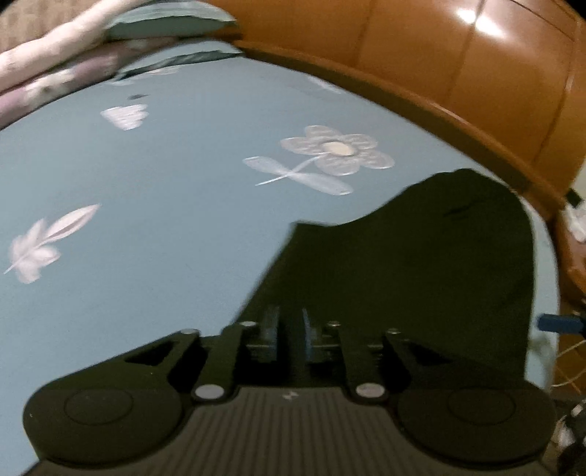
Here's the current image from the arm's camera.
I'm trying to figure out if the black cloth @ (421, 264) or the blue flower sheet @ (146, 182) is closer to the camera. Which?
The black cloth.
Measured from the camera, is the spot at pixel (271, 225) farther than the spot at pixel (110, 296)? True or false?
True.
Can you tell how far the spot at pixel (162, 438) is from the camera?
4.2 cm.
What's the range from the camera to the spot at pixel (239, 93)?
48.3 cm.
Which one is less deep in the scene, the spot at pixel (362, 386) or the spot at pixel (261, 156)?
The spot at pixel (362, 386).
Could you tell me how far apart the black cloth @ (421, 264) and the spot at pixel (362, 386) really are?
19.2 cm.
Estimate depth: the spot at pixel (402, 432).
4.5 cm.
